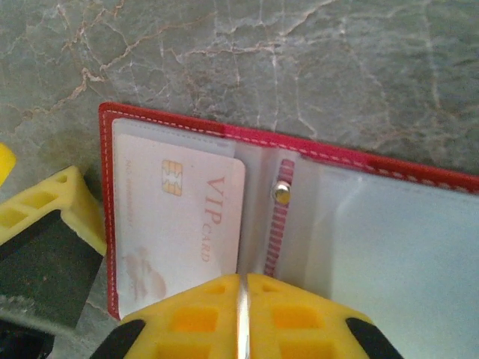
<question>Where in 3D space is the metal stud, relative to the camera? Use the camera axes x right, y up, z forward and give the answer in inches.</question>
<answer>(0.5, -0.2, 3.4)</answer>
